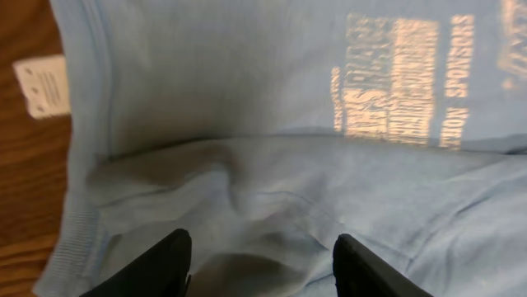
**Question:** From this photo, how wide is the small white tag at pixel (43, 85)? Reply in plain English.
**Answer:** Width-wise, the small white tag at pixel (43, 85) comes in at 0.021 m.

